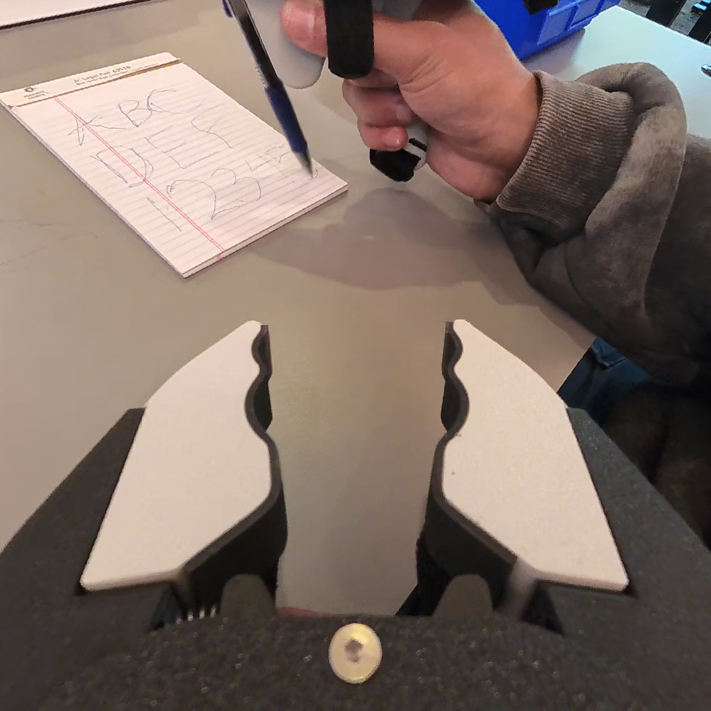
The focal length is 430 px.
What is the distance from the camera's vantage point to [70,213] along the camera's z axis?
24.6 centimetres

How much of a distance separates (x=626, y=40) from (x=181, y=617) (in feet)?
2.265

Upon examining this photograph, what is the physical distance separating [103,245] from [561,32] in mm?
475

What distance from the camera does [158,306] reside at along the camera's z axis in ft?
0.721

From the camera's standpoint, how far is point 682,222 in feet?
0.693

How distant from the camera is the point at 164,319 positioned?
0.215 m

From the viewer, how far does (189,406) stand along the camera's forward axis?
0.091m

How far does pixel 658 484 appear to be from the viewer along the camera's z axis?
0.846ft

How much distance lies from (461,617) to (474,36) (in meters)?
0.243

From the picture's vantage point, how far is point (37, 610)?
5.7cm

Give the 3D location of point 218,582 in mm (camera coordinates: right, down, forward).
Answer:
(-21, 35, 66)

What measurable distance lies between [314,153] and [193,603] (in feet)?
0.988

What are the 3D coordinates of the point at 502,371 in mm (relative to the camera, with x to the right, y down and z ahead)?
(35, 4, 101)

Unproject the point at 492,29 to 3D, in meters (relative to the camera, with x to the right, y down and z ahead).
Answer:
(0.067, -0.160, 0.209)

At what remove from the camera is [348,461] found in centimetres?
18.8

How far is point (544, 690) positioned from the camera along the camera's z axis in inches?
1.79

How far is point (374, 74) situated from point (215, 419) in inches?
8.25

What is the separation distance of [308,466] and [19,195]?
23.1 cm
